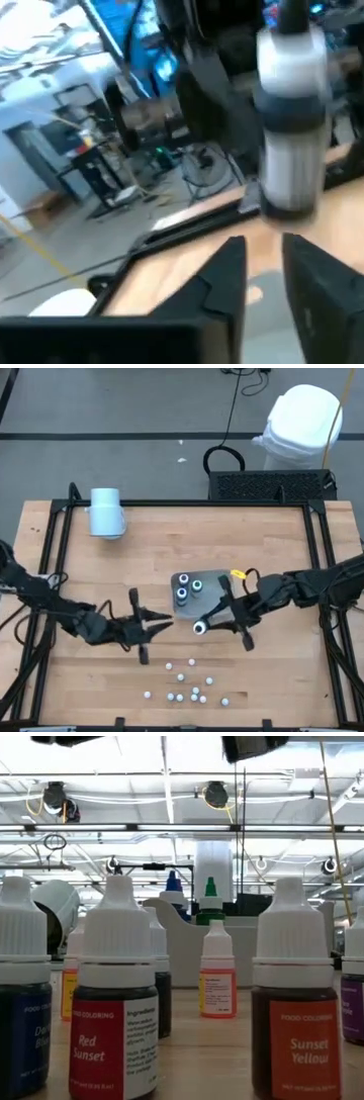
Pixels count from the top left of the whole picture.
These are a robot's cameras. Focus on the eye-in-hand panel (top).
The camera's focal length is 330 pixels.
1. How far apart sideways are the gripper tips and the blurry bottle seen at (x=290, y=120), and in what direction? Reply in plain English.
Around 0.6 in to the right.
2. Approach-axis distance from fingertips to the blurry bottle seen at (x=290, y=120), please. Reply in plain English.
1.6 in more.
